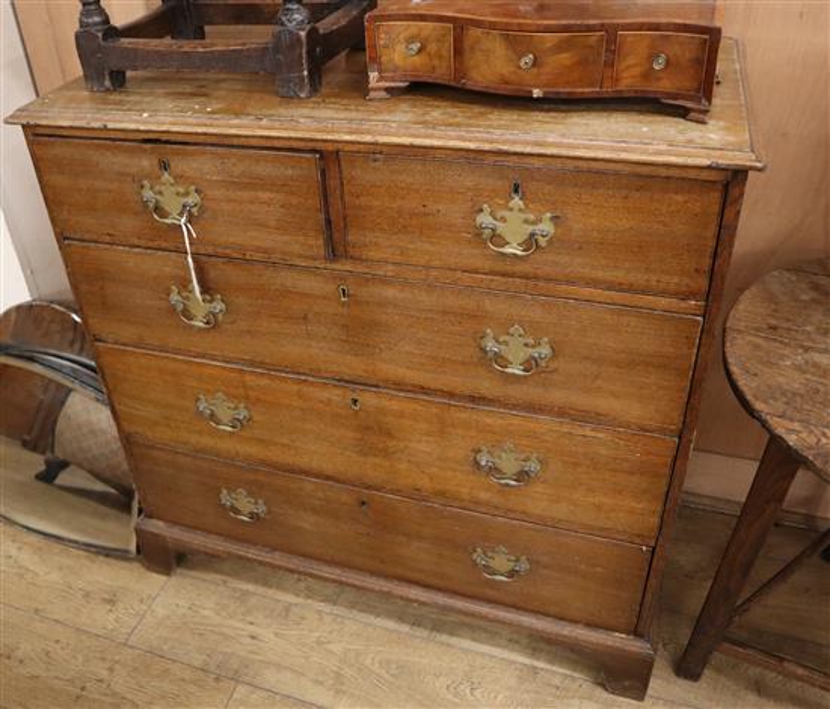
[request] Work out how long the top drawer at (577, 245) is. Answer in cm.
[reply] About 47.4 centimetres.
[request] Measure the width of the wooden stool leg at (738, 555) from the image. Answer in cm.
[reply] Looks like 4.4 centimetres.
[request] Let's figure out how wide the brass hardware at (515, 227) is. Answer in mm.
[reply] Roughly 100 millimetres.
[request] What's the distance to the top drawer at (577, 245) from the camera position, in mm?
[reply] 1622 millimetres from the camera.
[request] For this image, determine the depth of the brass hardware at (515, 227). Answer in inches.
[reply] Looks like 64.0 inches.
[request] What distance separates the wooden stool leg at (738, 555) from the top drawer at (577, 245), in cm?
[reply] My estimate is 58.7 centimetres.
